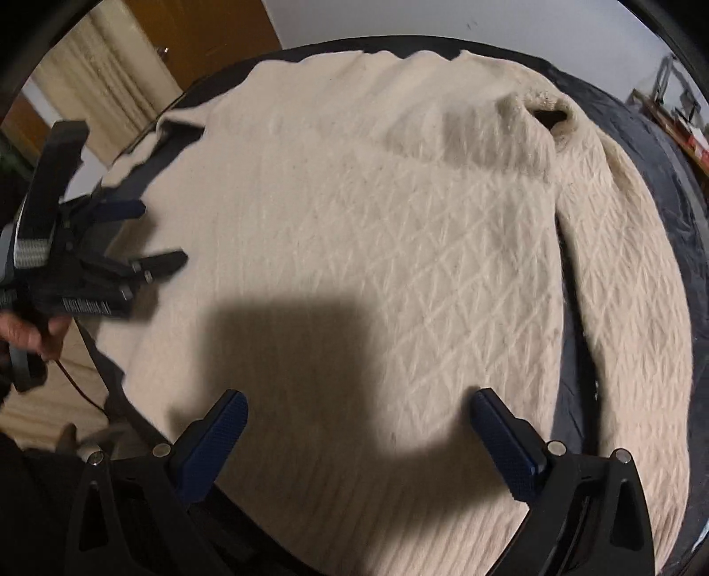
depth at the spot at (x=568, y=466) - 53 mm
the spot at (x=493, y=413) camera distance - 92 mm
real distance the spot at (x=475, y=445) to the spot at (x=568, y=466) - 55 mm
